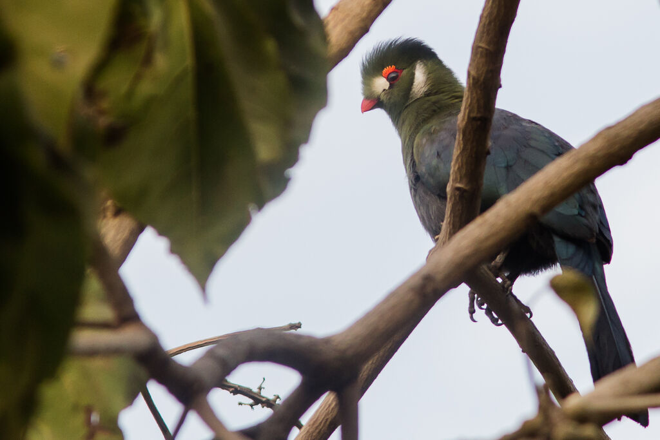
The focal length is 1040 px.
Operator: How far away from the viewer does the bird at pixel 506,167 sit (metres)?
Robot: about 0.862 meters
Operator: Longest side of the bird at pixel 506,167 — how long (metres)?
Robot: about 0.400 meters
